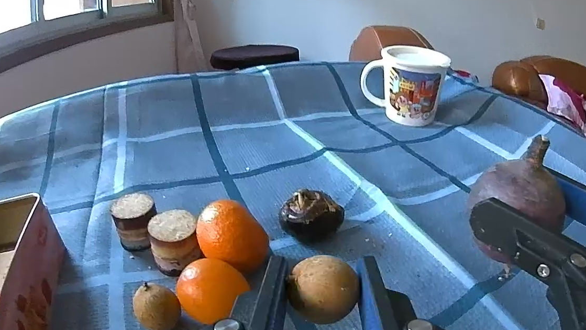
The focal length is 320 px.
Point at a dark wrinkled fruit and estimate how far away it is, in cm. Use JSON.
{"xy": [311, 217], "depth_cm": 21.4}
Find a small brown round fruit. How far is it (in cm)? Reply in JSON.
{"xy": [322, 288], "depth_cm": 10.2}
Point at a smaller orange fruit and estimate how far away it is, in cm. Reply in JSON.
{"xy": [209, 285], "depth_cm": 15.0}
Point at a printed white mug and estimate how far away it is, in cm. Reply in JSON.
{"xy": [413, 72], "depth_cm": 38.6}
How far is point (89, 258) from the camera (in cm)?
18.6
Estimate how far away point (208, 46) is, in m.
2.43
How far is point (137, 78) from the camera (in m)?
1.74
